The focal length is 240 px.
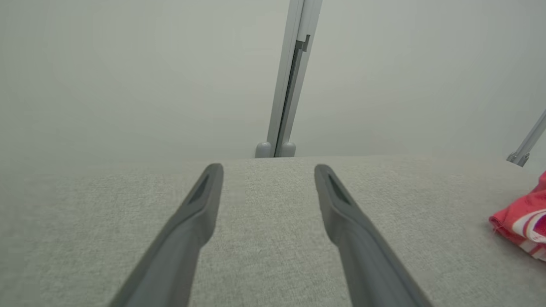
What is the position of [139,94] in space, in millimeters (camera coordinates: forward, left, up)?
(483, 269, 118)

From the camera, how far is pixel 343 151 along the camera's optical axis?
0.717 meters

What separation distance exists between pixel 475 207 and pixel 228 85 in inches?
18.49

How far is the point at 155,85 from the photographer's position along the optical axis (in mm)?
481

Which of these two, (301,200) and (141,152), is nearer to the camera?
(301,200)

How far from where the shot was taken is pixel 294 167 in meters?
0.308

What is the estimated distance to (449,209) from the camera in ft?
0.864

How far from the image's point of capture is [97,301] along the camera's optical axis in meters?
0.134

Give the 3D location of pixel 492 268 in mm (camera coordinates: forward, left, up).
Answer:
(192, -186, -98)

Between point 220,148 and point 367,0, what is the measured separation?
1.540 ft

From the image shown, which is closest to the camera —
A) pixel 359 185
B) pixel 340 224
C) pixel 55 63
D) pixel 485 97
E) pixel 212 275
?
pixel 340 224

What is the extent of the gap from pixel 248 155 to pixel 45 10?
46.7 cm

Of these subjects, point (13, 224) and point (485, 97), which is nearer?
point (13, 224)

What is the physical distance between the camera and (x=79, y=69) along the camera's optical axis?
43.1cm

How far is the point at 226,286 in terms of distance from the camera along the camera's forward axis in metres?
0.153

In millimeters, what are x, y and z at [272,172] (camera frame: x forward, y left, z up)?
(289, 1, -23)

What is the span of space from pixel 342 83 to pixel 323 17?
161 mm

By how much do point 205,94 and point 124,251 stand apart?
0.407m

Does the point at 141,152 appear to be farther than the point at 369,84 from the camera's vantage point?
No

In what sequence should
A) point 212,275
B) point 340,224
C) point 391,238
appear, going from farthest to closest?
point 391,238, point 212,275, point 340,224

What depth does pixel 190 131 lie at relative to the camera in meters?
0.552

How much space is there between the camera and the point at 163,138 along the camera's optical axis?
0.543 m

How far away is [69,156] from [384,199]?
1.995 feet
